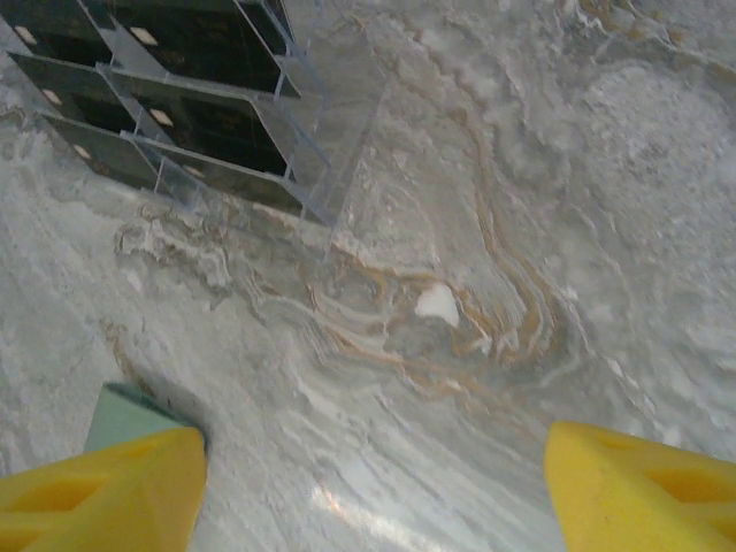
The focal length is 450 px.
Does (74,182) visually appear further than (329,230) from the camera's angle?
Yes

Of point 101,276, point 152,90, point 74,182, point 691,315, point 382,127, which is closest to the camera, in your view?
point 691,315

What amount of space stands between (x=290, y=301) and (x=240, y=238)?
0.166 ft

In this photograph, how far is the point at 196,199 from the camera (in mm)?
275

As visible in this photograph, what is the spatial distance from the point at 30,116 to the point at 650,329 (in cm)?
44.4

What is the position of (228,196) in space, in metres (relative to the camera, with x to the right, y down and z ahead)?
(-0.084, -0.048, 0.265)

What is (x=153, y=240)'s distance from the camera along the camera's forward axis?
0.286 meters

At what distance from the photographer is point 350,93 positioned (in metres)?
0.240

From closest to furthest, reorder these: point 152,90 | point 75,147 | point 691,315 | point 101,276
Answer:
1. point 691,315
2. point 152,90
3. point 75,147
4. point 101,276

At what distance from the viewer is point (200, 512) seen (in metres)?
0.251

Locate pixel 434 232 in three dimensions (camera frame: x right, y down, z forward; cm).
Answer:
(3.1, -2.1, 21.5)

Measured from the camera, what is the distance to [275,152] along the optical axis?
0.197 m

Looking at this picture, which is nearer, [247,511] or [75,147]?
[247,511]

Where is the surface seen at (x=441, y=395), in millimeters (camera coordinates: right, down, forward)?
(33, 54, 206)

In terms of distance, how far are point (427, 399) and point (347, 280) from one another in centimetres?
7.0

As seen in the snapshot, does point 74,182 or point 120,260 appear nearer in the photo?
point 120,260

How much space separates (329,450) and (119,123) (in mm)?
208

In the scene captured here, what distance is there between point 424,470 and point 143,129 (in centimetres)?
21.9

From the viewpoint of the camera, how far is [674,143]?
0.179 metres

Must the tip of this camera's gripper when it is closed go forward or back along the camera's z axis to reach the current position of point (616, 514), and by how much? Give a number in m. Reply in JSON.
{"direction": "back", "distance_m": 0.025}

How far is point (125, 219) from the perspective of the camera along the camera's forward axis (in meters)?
0.298

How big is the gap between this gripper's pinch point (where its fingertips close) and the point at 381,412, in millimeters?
126

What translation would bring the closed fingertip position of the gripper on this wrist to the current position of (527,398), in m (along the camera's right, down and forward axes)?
(0.066, 0.017, 0.098)

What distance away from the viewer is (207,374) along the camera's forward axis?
25.9 centimetres

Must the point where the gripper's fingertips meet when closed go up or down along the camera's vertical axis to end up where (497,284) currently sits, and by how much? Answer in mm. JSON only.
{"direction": "up", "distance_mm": 32}

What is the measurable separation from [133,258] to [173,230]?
0.036 m

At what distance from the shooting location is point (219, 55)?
185 mm
